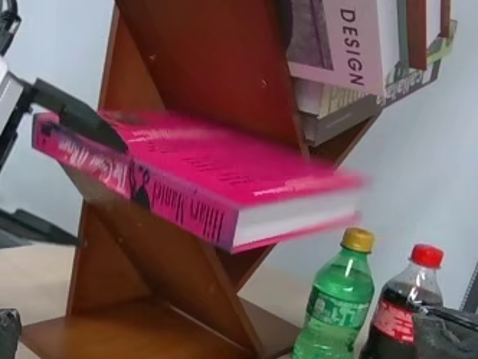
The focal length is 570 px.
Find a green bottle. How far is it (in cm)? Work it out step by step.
Position in the image: (331, 309)
Edges: (310, 294), (368, 313)
Size in pixels = √((368 - 310)² + (313 - 294)²) = 61 px
Real size ≈ 5.9 cm
Depth = focal length × real size / size in pixels = 570 × 5.9 / 61 = 55.1 cm
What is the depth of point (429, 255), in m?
0.550
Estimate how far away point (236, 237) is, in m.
0.355
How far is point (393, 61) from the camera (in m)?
0.392
